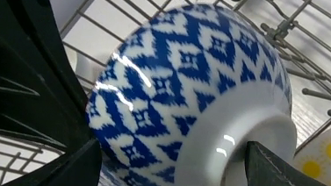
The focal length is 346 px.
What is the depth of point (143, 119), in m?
0.135
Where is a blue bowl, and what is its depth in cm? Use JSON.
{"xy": [176, 71], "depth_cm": 13.4}
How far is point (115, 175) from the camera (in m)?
0.150
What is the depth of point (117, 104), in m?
0.139
